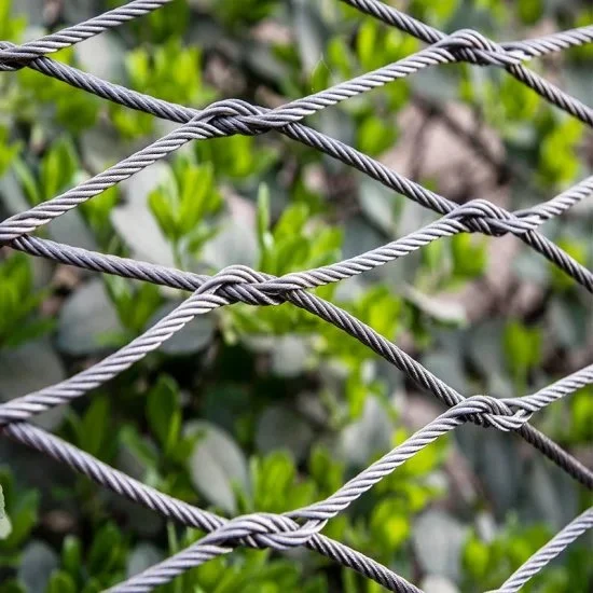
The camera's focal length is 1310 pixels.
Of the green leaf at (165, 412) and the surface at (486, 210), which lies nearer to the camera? the surface at (486, 210)
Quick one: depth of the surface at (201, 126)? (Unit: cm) about 39.1 cm
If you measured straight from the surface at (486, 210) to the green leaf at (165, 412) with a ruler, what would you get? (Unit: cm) about 15.8 cm
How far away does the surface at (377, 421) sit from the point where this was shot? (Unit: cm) about 56.7 cm
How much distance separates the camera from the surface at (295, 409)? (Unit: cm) about 56.3 cm
